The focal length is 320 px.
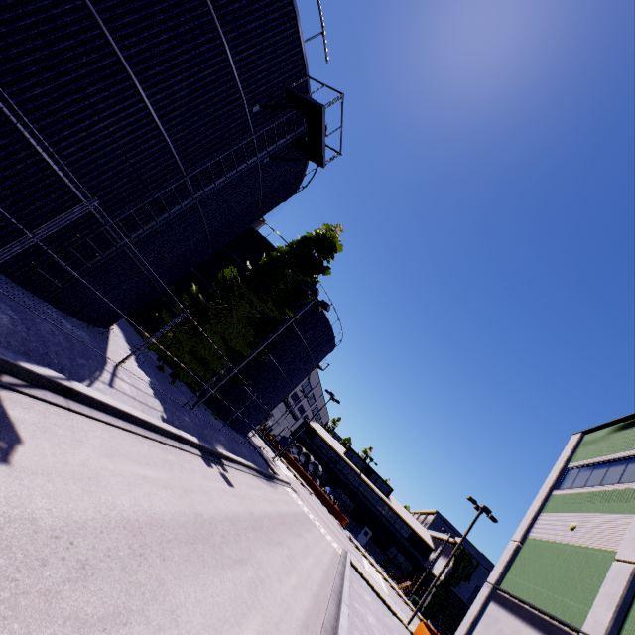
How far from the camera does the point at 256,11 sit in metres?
10.1

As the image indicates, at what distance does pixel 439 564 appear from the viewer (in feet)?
160

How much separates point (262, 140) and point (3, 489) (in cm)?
1269

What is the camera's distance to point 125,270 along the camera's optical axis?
11914 millimetres

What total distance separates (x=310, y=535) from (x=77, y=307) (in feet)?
57.6

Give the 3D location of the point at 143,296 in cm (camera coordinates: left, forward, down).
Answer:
(798, 1455, -98)

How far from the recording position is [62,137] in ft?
27.3

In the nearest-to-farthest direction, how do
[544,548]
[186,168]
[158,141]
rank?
1. [158,141]
2. [186,168]
3. [544,548]

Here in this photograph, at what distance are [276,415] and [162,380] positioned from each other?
44.4 m

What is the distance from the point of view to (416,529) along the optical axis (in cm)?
5388

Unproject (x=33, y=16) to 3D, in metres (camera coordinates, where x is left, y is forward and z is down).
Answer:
(6.52, 7.28, -6.90)

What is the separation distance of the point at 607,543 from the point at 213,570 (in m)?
13.9

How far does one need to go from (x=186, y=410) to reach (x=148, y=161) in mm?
11448

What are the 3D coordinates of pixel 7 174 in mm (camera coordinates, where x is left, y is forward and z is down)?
(7778, 7965, -3597)

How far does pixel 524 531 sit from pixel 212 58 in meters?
24.8

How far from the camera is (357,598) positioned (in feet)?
57.8

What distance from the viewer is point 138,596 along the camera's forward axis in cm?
425

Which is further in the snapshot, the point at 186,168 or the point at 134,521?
the point at 186,168

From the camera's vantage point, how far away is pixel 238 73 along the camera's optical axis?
1052 centimetres

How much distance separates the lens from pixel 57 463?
4938mm

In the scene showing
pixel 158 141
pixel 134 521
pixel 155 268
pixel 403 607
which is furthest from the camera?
pixel 403 607

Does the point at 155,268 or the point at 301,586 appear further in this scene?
the point at 155,268

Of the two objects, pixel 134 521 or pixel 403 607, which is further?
pixel 403 607
